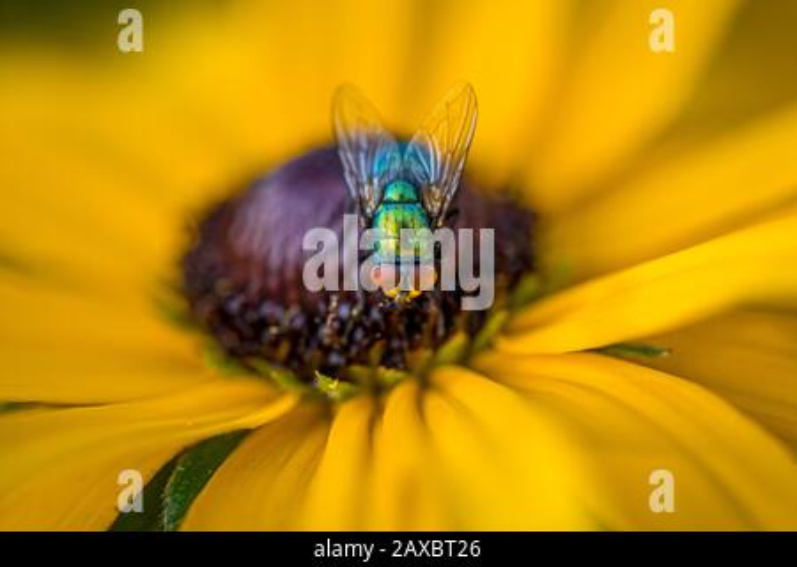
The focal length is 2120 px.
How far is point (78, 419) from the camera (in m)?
0.079
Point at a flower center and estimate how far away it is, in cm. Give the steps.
Pixel: (328, 321)
Endpoints: (183, 275), (519, 279)
Apparent size = sqrt((519 - 183)**2 + (279 - 275)**2) = 336 px
Physical size ~ 1.4 cm
Depth = focal length * physical size / apparent size = 2120 * 1.4 / 336 = 8.8 cm
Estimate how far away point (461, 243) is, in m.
0.088
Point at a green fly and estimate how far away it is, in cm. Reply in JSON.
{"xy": [404, 183], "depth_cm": 8.6}
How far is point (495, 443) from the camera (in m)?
0.075
